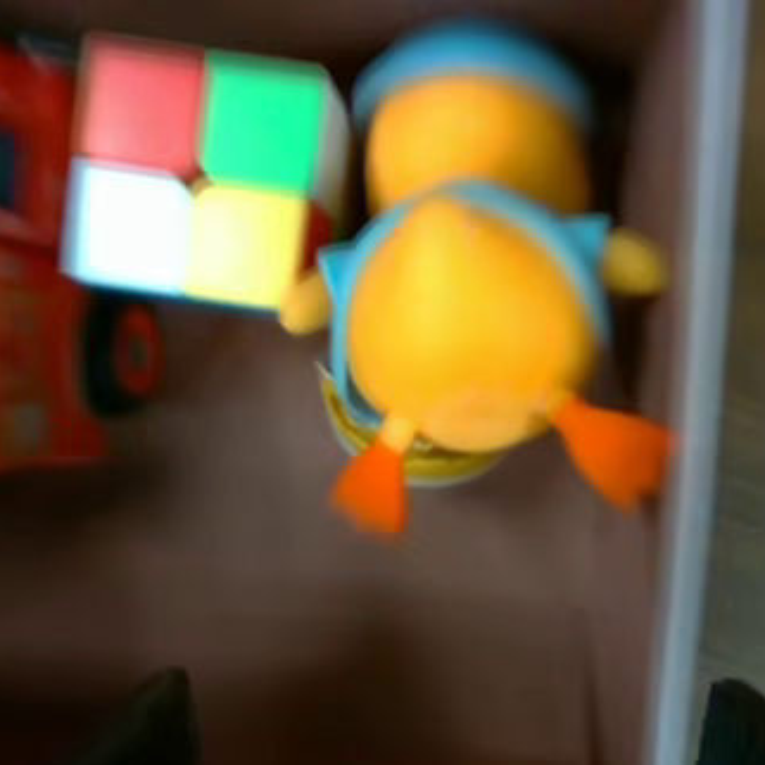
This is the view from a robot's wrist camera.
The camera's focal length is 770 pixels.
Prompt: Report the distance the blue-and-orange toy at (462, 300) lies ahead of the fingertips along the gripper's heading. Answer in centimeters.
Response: Approx. 5.3 centimeters.

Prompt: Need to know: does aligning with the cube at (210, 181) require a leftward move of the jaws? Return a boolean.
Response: True

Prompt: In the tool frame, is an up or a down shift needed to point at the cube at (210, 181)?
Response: Up.

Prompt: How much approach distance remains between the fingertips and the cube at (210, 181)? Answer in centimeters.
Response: Approx. 9.4 centimeters.

